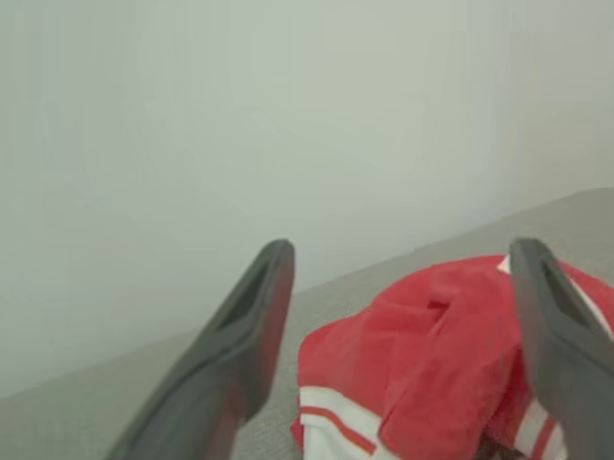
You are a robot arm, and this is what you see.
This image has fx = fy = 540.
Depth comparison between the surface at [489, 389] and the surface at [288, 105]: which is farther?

The surface at [288, 105]

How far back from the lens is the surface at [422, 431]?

157 mm

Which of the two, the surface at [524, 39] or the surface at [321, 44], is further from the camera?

The surface at [524, 39]

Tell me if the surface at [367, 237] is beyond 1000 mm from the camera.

No

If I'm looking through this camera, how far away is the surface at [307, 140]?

601 mm

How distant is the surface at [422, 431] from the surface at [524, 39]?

657 mm

